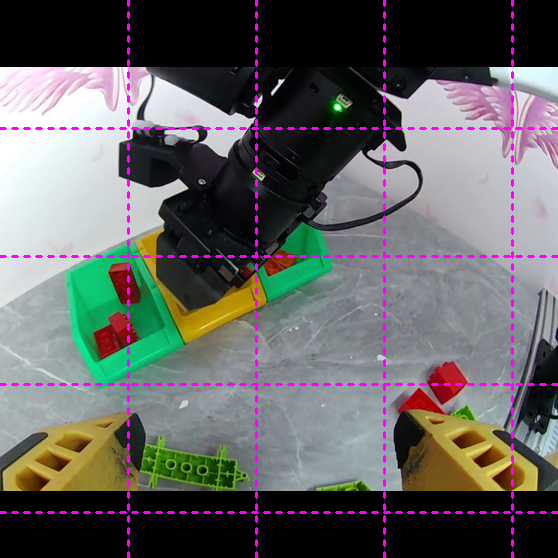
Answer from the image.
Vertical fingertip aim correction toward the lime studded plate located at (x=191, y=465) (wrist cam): down
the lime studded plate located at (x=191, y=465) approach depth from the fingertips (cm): 7.1
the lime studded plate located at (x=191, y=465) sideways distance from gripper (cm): 7.8 to the left
